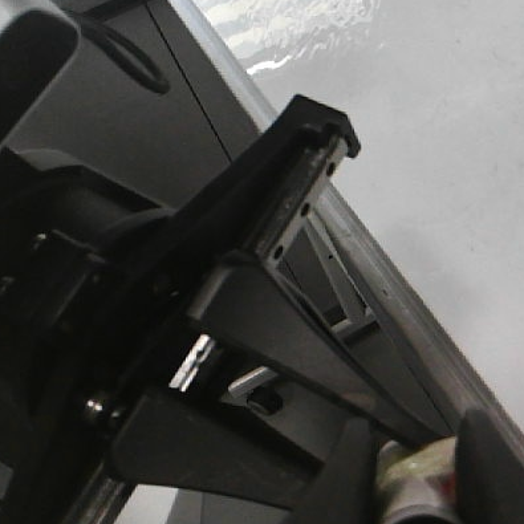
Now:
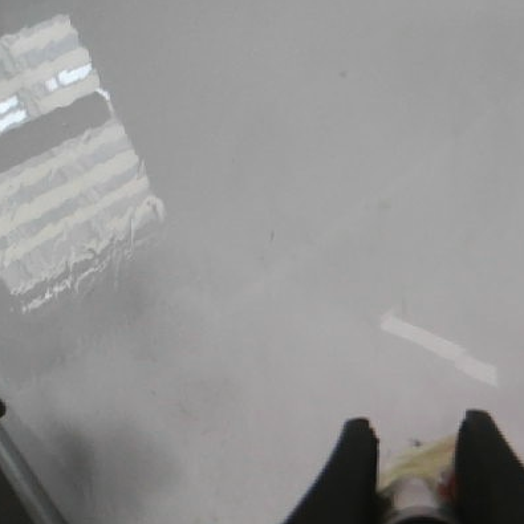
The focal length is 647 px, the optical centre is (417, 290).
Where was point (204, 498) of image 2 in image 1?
[494, 154]
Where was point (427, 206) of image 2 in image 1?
out of view
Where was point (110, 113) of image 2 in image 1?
out of view
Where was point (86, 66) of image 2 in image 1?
out of view
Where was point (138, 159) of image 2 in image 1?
out of view
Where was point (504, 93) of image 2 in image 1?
out of view
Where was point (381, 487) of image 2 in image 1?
on the gripper
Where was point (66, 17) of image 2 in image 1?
out of view
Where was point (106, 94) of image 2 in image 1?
out of view
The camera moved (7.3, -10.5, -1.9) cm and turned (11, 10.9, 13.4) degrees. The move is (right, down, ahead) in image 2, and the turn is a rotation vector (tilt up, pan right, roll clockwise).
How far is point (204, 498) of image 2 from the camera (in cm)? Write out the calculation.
Match in image 1: (494, 154)
Lens distortion: small
With the camera's turn undone = (494, 154) rotated by (-11, -10.9, -13.4) degrees = (352, 280)
Parallax in y = 280 - 498 = -218 px
Pixels from centre = 280 - 290 = -10 px
Depth = (focal length * move down - pixels from centre * move ahead) / parallax = (647 * (-10.5) - (-10) * (-1.9)) / (-218) = (-6793.5 - 19) / (-218) = -6812.5 / (-218) = 31.2 cm
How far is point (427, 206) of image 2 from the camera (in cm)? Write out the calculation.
Match in image 1: out of view, so can't triangulate
Depth by eye ≈ 25.0 cm
